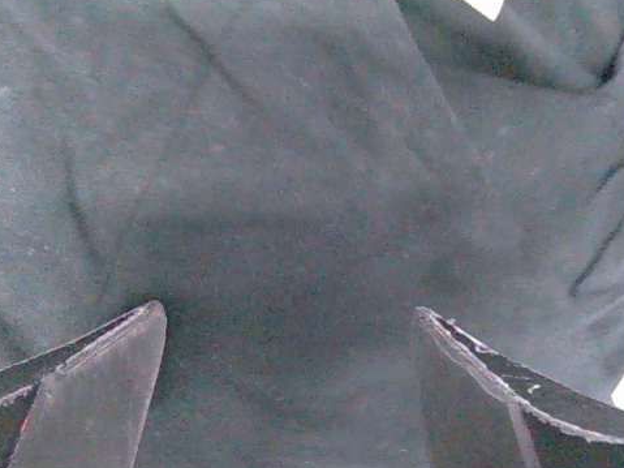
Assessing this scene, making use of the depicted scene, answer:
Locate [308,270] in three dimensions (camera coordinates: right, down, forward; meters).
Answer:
(-0.001, 0.012, 0.159)

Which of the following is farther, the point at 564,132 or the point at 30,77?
the point at 564,132

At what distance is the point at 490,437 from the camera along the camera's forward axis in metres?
0.084

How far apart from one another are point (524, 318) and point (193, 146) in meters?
0.133

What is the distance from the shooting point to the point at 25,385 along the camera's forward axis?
8.2 centimetres

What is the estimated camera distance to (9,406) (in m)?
0.074

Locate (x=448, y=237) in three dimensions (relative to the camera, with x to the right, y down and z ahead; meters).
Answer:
(0.046, 0.001, 0.172)

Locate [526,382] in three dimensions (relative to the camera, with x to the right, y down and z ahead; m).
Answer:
(0.038, 0.026, 0.089)

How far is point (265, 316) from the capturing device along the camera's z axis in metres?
0.159

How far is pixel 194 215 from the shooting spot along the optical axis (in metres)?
0.147

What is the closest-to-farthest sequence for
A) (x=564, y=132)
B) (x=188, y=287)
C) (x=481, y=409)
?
(x=481, y=409) < (x=188, y=287) < (x=564, y=132)

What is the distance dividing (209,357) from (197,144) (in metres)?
0.065

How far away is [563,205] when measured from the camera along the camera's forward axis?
0.181 metres

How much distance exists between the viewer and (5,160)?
0.130 meters

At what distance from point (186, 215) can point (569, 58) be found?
0.134m

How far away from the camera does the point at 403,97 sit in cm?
15.7

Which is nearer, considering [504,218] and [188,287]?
[188,287]

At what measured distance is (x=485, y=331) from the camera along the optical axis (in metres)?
0.184

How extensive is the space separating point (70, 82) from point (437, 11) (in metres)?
0.105

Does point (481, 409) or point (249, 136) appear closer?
point (481, 409)

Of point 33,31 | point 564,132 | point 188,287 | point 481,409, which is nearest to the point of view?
point 481,409

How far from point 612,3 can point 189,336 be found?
174 millimetres

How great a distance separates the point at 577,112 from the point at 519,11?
0.040m
